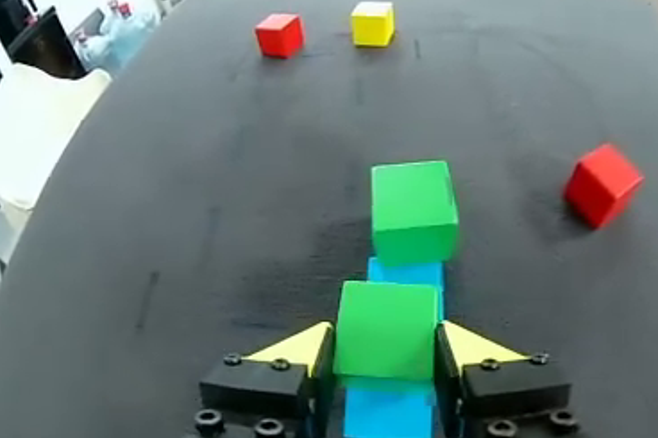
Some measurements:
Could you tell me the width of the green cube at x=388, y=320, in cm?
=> ~2.8 cm
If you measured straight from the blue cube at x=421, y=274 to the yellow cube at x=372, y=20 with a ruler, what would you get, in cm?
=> ~23.0 cm
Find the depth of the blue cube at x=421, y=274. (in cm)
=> ~15.2 cm
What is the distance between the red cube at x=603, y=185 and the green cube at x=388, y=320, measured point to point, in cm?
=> ~13.7 cm
